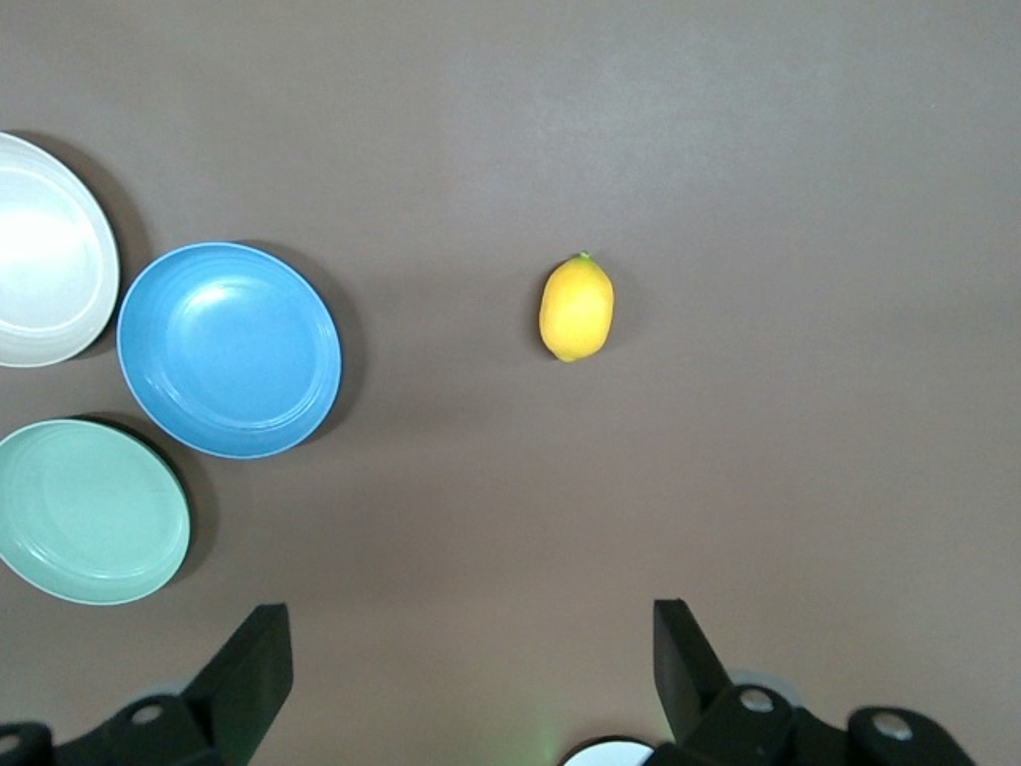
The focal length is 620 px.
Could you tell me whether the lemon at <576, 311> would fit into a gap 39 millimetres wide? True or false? False.
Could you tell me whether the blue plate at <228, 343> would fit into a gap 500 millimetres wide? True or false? True.
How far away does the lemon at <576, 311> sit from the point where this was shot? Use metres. It's about 0.500 metres away.
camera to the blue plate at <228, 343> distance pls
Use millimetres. The camera is 563 millimetres from the blue plate at <228, 343>.
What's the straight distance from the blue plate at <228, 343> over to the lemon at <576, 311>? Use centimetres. Approximately 31.9 centimetres.
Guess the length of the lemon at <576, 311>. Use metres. 0.090 metres.
